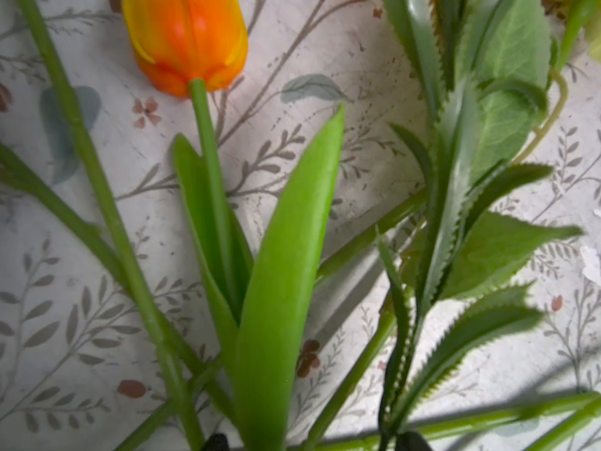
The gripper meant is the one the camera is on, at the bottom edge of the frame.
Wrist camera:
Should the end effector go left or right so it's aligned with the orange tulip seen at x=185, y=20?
left
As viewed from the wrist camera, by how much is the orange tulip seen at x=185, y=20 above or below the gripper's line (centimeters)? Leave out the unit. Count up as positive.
+10.1
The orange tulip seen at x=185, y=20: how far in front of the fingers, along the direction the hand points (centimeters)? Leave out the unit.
5.4
